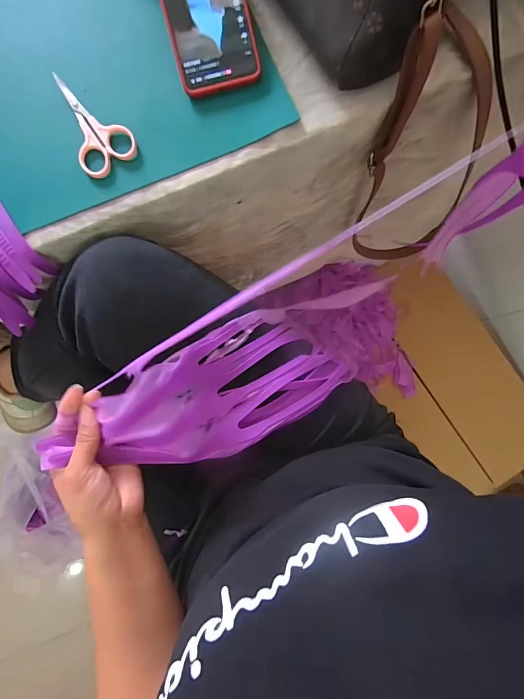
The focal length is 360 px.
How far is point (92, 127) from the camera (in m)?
0.347
